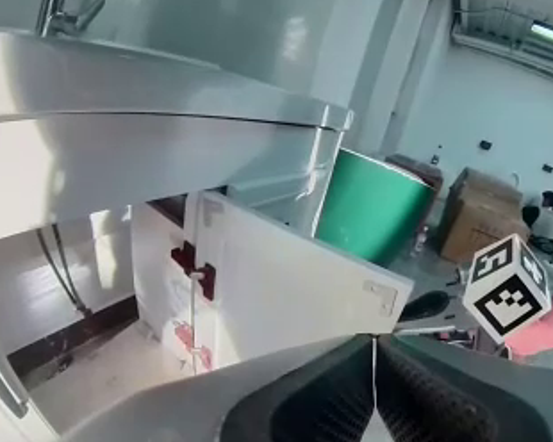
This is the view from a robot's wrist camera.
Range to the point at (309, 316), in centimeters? 29.7 cm from the camera.
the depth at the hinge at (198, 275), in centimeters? Somewhere near 39.3 cm.
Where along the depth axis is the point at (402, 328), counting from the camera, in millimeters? It's roughly 286 mm from the lens.
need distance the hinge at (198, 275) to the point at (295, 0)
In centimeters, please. They're about 122.1 cm apart.
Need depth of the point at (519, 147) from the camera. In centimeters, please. 281.6 cm or so.
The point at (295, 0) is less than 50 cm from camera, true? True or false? False
